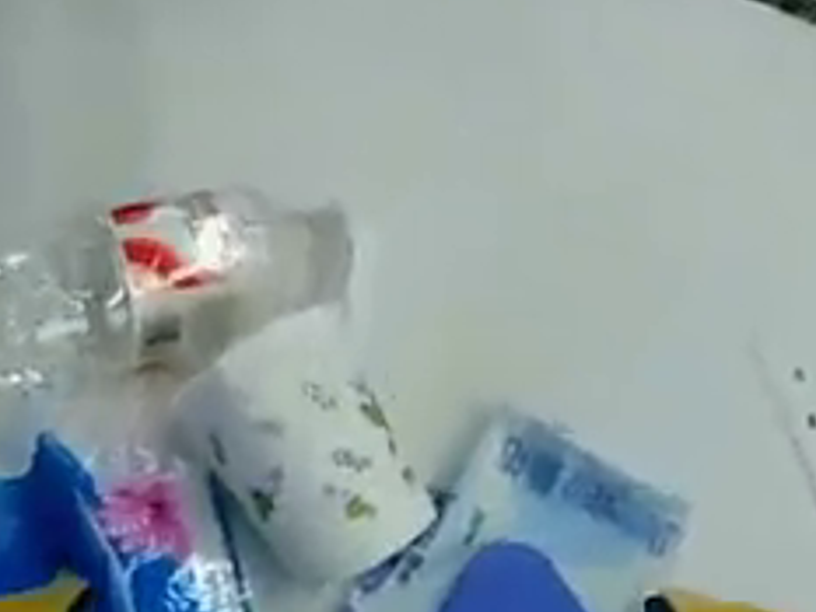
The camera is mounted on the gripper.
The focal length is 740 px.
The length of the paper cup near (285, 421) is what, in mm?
80 mm
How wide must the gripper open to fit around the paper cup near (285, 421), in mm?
56 mm
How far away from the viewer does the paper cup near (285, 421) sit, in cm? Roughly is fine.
22 cm
